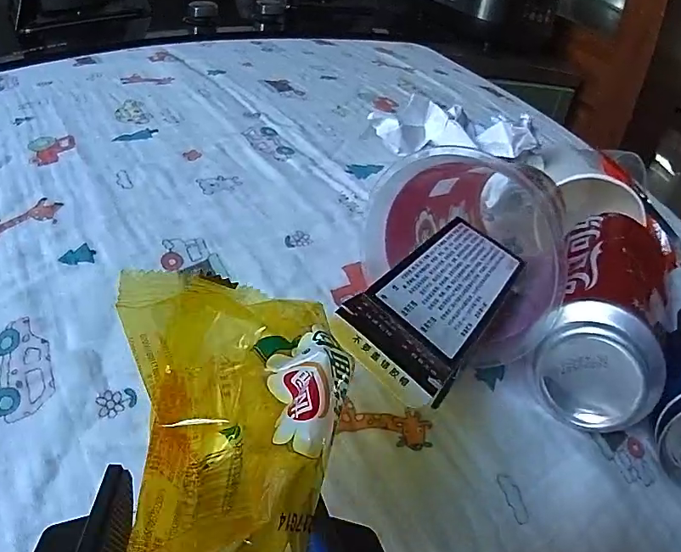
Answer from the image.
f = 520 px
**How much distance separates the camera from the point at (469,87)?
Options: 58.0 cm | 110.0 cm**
58.0 cm

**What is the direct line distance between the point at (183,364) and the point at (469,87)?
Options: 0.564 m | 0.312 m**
0.564 m

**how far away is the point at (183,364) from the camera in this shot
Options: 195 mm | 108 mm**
108 mm

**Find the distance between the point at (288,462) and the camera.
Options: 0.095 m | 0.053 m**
0.095 m

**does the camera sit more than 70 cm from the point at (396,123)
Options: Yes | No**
No

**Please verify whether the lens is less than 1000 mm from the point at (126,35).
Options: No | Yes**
Yes

